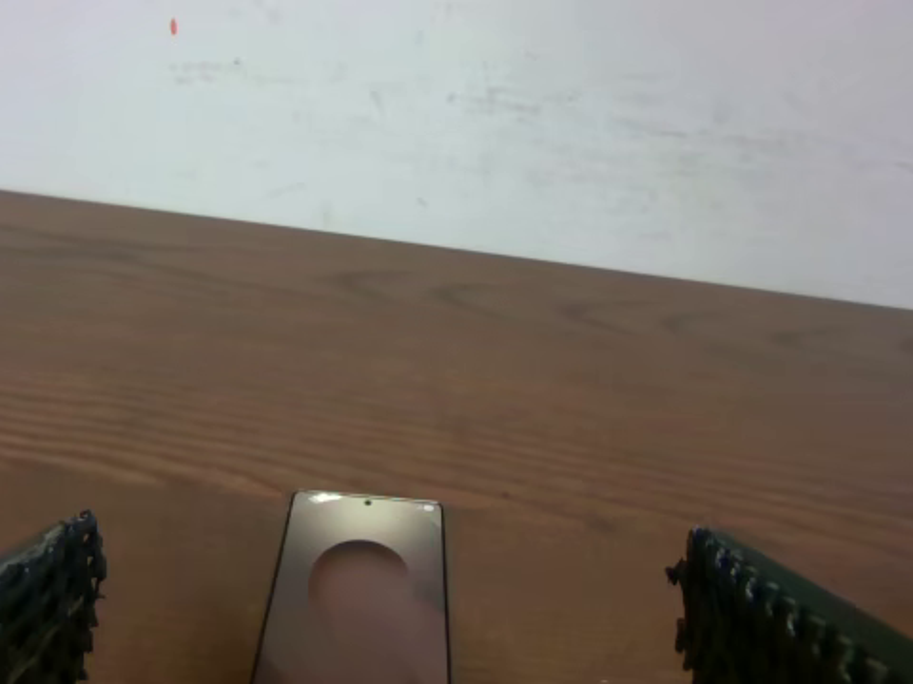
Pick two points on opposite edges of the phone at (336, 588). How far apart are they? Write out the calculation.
Real size ≈ 7.8 cm
Edges: (272, 588), (446, 588)
Apparent size = 446 − 272 = 174 px
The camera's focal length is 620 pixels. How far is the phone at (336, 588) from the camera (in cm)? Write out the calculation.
Distance = focal length × real size / apparent size = 620 × 7.8 / 174 = 27.8 cm
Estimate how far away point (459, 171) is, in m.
0.587
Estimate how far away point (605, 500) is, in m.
0.349
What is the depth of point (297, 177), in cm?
59.1
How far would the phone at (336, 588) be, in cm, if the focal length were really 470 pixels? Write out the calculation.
Distance = focal length × real size / apparent size = 470 × 7.8 / 174 = 21.1 cm
